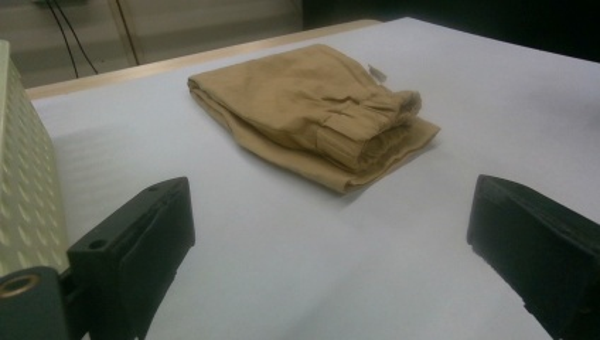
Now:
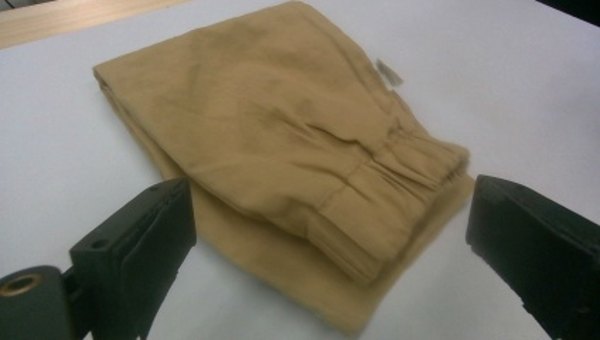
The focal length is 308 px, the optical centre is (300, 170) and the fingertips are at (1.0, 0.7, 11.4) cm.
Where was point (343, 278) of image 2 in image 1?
[340, 170]
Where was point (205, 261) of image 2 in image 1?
[251, 165]
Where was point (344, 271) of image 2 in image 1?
[339, 159]
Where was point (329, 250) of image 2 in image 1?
[328, 146]
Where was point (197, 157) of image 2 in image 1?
[249, 111]
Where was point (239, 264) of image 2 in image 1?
[273, 163]
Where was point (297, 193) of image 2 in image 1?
[309, 115]
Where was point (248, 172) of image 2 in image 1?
[280, 115]
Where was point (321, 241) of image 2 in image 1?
[324, 142]
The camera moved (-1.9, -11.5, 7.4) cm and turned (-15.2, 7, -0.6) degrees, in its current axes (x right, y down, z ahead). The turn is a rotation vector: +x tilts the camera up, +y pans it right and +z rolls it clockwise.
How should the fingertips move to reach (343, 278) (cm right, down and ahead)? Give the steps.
Same point in image 1: (340, 170)
Lens distortion: small
Without the rotation = (340, 170) rotated by (15.2, -7, 0.6) degrees = (303, 87)
Disparity in y = 87 - 278 = -191 px
Pixels from centre = 87 - 170 = -83 px
Depth = (focal length * move down - pixels from centre * move ahead) / disparity = (308 * (-11.5) - (-83) * 7.4) / (-191) = (-3542 - (-614.2)) / (-191) = -2927.8 / (-191) = 15.3 cm
Right of the camera = (x - centre x) * depth / focal length = (343 - 300) * 15.3 / 308 = 2.1 cm
Down from the camera = (y - centre y) * depth / focal length = (278 - 170) * 15.3 / 308 = 5.4 cm
From the fingertips = (right, down, depth) - fingertips = (2.1, 5.4, 15.3) - (1.0, 0.7, 11.4) = (1.1, 4.7, 3.9) cm
Between the fingers? no
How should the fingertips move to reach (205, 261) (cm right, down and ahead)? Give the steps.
Same point in image 1: (251, 165)
Lens distortion: small
Without the rotation = (251, 165) rotated by (15.2, -7, 0.6) degrees = (209, 79)
Disparity in y = 79 - 261 = -182 px
Pixels from centre = 79 - 170 = -91 px
Depth = (focal length * move down - pixels from centre * move ahead) / disparity = (308 * (-11.5) - (-91) * 7.4) / (-182) = (-3542 - (-673.4)) / (-182) = -2868.6 / (-182) = 15.8 cm
Right of the camera = (x - centre x) * depth / focal length = (205 - 300) * 15.8 / 308 = -4.9 cm
Down from the camera = (y - centre y) * depth / focal length = (261 - 170) * 15.8 / 308 = 4.7 cm
From the fingertips = (right, down, depth) - fingertips = (-4.9, 4.7, 15.8) - (1.0, 0.7, 11.4) = (-5.9, 4.0, 4.4) cm
Between the fingers? no
